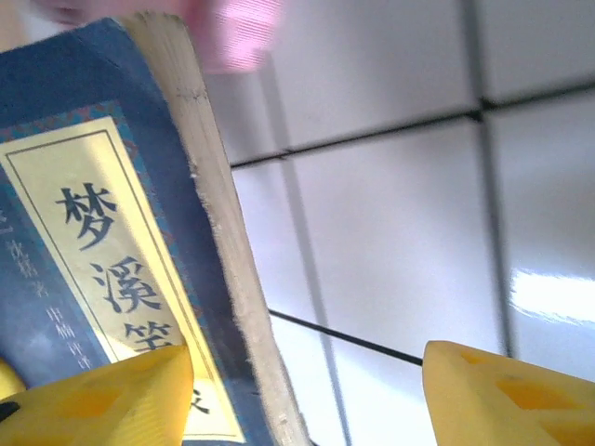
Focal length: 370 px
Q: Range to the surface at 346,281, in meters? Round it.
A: The surface at 346,281 sits about 0.18 meters away.
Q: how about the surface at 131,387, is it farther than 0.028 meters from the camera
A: yes
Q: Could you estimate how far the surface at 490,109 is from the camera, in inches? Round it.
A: It's 4 inches away.
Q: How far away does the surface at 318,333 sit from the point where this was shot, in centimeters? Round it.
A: Around 21 centimeters.
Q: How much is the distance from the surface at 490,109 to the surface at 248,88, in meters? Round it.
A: Around 0.13 meters.
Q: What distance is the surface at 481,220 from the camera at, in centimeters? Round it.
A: Its depth is about 12 centimeters.
